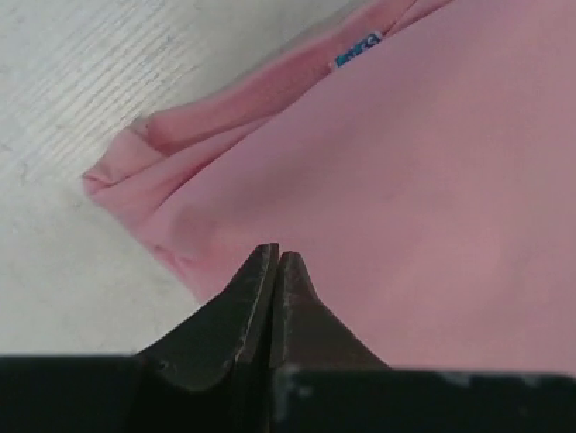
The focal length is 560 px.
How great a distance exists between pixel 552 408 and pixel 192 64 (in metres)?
0.195

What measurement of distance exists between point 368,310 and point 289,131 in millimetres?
79

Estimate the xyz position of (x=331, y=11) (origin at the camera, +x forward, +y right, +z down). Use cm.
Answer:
(20.7, 1.7, -7.7)

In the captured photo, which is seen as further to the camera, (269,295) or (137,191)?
(137,191)

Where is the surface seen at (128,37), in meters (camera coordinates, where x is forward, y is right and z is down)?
(0.202, -0.059, -0.066)

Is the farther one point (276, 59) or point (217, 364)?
point (276, 59)

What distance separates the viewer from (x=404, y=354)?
235mm

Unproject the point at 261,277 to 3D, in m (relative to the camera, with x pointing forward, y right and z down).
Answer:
(0.119, -0.006, 0.013)

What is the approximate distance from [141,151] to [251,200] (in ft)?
0.152

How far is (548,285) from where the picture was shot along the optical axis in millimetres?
236

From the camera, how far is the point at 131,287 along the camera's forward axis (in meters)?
0.234

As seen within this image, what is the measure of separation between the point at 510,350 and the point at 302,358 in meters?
0.192

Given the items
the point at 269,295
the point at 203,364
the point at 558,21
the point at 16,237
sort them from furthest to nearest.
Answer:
the point at 16,237 > the point at 558,21 > the point at 269,295 > the point at 203,364

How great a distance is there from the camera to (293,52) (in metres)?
0.209

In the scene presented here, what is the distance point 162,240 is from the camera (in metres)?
0.219

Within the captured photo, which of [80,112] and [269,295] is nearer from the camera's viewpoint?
[269,295]

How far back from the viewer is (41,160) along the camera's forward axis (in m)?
0.213

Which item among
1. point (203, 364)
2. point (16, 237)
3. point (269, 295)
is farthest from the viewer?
point (16, 237)

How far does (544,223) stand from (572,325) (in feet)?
0.175

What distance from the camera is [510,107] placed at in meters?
0.209

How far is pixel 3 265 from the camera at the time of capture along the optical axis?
22.5cm

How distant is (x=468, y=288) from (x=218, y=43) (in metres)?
0.141

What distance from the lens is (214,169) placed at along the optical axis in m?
0.209
